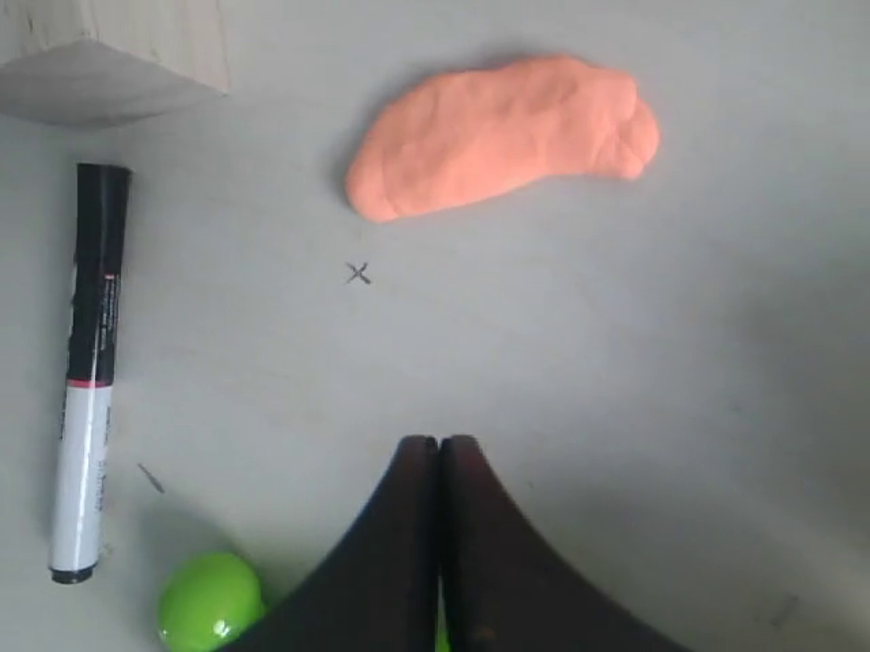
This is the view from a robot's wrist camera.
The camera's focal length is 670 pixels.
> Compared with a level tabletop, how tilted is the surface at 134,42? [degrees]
89 degrees
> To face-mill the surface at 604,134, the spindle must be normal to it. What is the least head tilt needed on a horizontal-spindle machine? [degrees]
79 degrees
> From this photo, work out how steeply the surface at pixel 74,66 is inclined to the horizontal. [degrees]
88 degrees
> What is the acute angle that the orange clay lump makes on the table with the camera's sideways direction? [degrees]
7 degrees
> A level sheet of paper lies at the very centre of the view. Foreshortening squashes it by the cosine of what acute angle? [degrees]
18 degrees
